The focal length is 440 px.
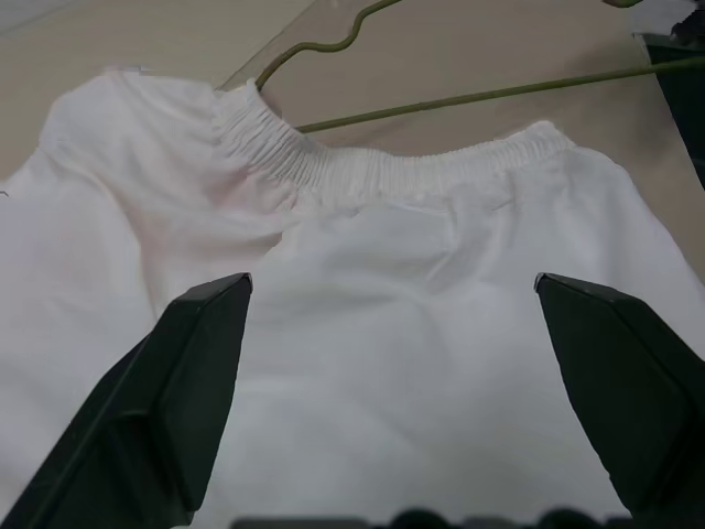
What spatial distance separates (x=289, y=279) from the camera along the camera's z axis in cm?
21.1

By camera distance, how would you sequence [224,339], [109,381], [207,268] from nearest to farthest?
[109,381]
[224,339]
[207,268]

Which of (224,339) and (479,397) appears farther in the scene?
(479,397)

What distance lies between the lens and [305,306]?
20.2cm

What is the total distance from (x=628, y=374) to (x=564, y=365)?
0.02m

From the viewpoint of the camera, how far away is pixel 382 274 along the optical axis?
21.3 cm

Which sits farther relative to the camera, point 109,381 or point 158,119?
point 158,119

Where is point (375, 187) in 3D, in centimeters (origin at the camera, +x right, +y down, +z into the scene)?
(1.4, -4.7, 26.0)

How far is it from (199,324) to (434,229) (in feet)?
0.58

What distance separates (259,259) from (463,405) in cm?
12.8

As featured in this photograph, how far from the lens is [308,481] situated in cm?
15.6

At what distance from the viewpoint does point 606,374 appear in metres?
0.08

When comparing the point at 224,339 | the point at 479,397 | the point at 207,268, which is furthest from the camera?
the point at 207,268

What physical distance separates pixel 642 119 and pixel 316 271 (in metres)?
0.29

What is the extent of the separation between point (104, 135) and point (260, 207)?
0.347ft

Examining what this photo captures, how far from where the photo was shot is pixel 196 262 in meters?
0.23

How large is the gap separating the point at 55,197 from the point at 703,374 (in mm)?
297

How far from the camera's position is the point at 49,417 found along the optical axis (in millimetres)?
183

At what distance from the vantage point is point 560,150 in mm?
247

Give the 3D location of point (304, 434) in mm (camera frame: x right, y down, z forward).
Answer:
(-18, 64, 167)

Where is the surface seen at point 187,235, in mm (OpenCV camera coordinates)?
(-89, -18, 237)

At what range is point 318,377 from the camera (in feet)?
0.59
